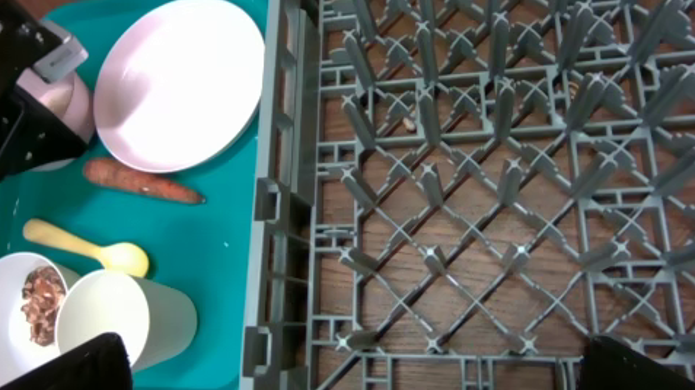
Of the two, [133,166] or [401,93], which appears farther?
[133,166]

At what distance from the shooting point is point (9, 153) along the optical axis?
1.185 ft

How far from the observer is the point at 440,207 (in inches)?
14.43

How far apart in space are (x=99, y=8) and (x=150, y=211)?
0.253 metres

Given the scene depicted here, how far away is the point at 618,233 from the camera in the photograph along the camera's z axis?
0.316 m

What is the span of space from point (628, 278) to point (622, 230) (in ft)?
0.109

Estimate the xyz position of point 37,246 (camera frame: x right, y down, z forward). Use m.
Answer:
(-0.306, 0.051, 0.468)

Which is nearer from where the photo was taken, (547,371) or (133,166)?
(547,371)

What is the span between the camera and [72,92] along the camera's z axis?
1.458 ft

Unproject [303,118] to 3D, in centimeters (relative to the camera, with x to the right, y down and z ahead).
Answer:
(-3.5, -6.1, 37.9)

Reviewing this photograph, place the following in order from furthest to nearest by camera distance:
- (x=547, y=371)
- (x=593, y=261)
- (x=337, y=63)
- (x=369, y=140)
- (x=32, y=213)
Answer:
1. (x=32, y=213)
2. (x=337, y=63)
3. (x=369, y=140)
4. (x=547, y=371)
5. (x=593, y=261)

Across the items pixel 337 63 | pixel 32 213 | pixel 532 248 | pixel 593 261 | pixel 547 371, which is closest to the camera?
pixel 593 261

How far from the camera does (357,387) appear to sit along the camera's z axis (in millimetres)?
350

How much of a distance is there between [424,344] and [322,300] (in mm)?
86

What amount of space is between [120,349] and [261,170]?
227 millimetres

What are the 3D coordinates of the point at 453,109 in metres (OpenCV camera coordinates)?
(0.086, -0.068, 0.377)

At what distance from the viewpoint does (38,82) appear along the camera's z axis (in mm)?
426

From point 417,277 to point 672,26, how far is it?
0.270 metres

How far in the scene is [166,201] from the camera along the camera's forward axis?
1.452 feet

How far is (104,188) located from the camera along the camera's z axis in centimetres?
46.5

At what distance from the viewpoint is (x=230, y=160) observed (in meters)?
0.436

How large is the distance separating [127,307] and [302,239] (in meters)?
0.133

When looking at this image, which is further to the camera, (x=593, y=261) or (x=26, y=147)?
(x=26, y=147)
